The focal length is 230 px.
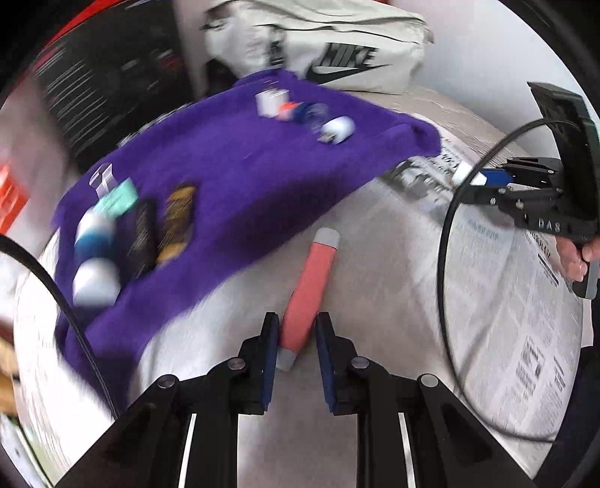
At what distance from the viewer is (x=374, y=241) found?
15.3cm

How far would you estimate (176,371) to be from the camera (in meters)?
0.11

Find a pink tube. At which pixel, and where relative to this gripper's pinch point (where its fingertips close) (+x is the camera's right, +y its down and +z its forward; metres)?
(309, 289), offset (0.008, -0.019, -0.003)

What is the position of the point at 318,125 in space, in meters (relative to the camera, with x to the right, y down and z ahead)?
(0.023, -0.140, 0.207)

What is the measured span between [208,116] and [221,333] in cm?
25.0

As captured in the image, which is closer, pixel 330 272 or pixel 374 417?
pixel 374 417

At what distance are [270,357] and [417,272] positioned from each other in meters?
0.11

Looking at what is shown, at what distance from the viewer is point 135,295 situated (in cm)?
9.9

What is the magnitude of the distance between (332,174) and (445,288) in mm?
109

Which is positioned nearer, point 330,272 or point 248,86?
point 330,272

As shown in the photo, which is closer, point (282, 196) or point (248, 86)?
point (282, 196)

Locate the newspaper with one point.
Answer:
(506, 300)

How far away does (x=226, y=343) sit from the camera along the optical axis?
0.404 feet

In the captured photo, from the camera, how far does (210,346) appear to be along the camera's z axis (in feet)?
0.40

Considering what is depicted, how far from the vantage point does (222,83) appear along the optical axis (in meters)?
0.29

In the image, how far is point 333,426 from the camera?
9.7 cm

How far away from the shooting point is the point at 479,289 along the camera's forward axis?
12.7 centimetres

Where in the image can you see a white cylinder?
(462,173)

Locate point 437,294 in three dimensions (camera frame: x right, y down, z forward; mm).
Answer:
(94, 22, 131)

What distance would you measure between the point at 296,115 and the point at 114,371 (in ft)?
0.90
